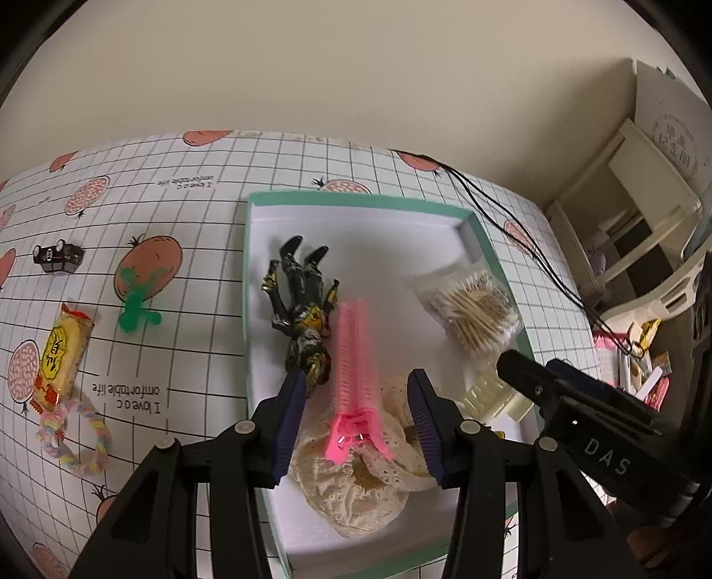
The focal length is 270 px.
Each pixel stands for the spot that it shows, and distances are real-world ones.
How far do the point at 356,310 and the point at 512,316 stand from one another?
133 millimetres

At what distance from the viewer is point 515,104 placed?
283mm

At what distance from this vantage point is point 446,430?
0.252 feet

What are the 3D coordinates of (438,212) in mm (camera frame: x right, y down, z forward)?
(88, -99, 266)

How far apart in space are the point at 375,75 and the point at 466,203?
21.8 centimetres

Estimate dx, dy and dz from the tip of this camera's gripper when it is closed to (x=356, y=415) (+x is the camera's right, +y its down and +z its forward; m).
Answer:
(0.001, 0.020, 0.000)

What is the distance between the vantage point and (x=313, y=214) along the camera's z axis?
0.234m

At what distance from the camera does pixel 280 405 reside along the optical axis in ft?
0.292

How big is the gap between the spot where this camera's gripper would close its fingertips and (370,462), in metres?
0.051

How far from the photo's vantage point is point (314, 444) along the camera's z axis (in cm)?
14.9

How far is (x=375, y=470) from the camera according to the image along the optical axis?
0.426 feet

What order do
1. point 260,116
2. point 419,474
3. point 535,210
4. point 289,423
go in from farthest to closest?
point 535,210, point 260,116, point 419,474, point 289,423

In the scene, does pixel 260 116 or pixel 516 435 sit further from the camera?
pixel 260 116

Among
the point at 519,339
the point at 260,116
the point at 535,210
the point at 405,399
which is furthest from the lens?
the point at 535,210

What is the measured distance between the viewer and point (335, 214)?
0.240 meters

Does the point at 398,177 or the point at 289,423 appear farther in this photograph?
the point at 398,177

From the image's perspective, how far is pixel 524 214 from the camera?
0.368 meters

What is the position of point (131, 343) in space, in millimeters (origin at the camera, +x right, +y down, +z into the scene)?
(-167, 27, 153)

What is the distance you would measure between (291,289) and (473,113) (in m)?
0.387

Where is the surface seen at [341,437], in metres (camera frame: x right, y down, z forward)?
(-0.007, 0.065, 0.124)

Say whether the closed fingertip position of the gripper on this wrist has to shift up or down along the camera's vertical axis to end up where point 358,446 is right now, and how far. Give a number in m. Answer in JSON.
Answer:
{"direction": "down", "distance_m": 0.042}

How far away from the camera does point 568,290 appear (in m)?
0.314

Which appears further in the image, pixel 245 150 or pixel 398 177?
pixel 398 177

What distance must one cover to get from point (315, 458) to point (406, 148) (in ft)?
1.403

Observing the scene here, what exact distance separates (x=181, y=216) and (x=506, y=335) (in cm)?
30.5

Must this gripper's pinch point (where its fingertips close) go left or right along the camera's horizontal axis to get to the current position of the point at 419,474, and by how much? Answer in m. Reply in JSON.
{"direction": "right", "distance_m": 0.036}

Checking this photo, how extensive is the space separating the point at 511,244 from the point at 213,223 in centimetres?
35.2
